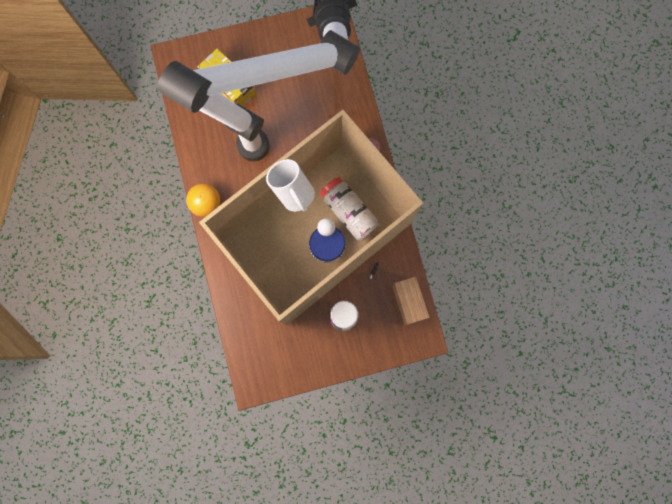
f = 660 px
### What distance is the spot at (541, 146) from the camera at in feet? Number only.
7.6

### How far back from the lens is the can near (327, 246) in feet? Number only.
5.0

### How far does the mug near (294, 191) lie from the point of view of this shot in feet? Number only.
4.3

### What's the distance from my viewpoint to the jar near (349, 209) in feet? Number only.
4.9

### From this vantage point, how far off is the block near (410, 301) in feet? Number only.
4.8

